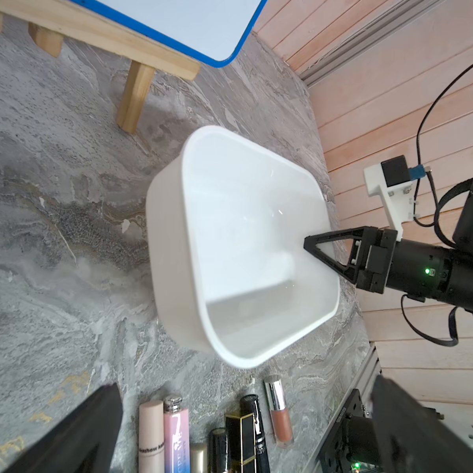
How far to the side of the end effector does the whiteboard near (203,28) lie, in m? 0.032m to the left
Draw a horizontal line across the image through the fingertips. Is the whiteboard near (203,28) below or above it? above
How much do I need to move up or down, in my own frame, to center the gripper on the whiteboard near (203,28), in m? 0.133m up
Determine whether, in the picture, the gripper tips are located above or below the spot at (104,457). above
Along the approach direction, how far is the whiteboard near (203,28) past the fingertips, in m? 0.189m
